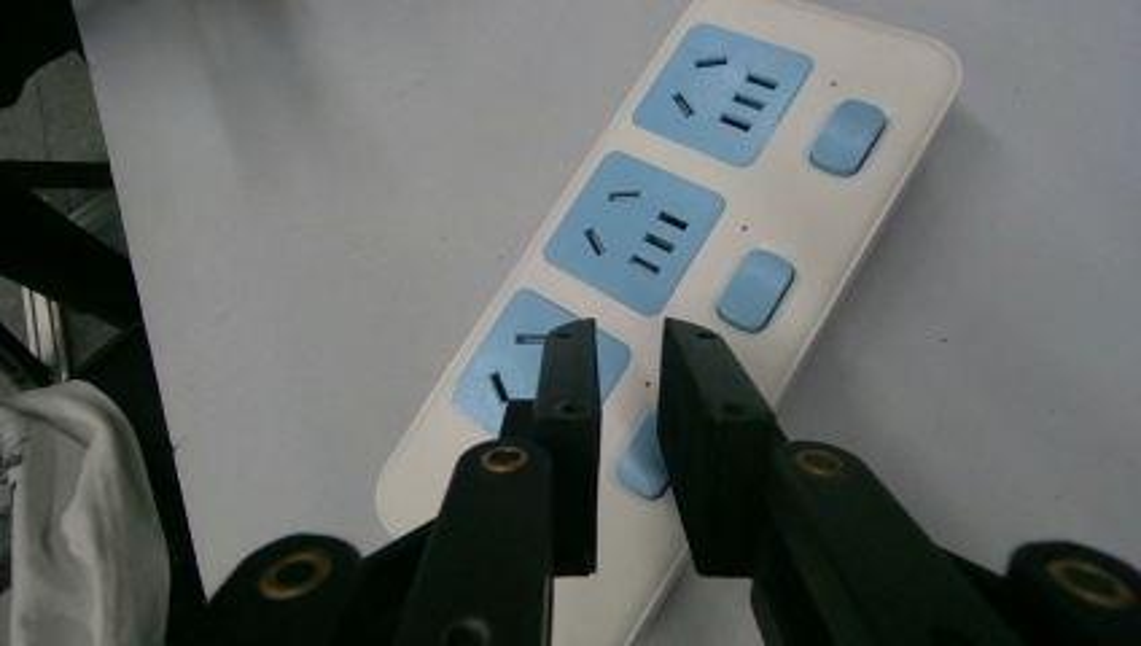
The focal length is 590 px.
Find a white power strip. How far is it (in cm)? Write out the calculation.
Pixel: (714, 222)
Edge pixels: (550, 218), (793, 372)
Size in pixels = √((793 - 550)² + (372 - 218)²) = 288 px
Physical size ≈ 6.9 cm
Depth = focal length · physical size / size in pixels = 590 · 6.9 / 288 = 14.1 cm
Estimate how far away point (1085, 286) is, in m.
0.14
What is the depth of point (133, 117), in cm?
25.9
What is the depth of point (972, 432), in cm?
13.5
